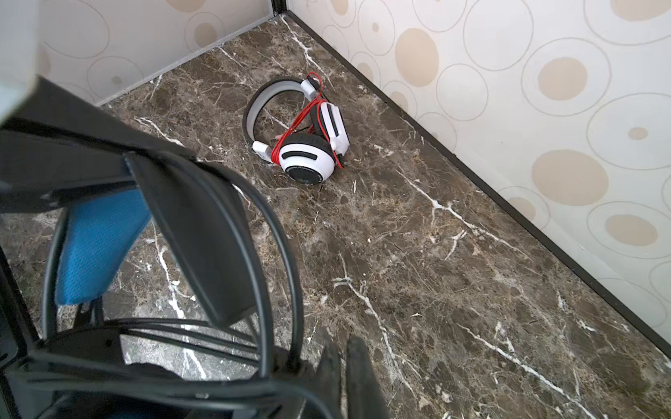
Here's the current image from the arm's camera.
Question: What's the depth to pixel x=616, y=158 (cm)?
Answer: 35.9 centimeters

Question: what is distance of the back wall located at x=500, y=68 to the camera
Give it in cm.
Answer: 40.7 centimeters

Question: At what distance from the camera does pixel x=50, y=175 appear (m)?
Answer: 0.111 meters

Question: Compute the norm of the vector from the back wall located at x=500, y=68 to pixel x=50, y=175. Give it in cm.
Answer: 51.7 centimeters

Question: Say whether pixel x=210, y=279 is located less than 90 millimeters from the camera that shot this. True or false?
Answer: false

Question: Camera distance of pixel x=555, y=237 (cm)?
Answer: 50.0 centimeters

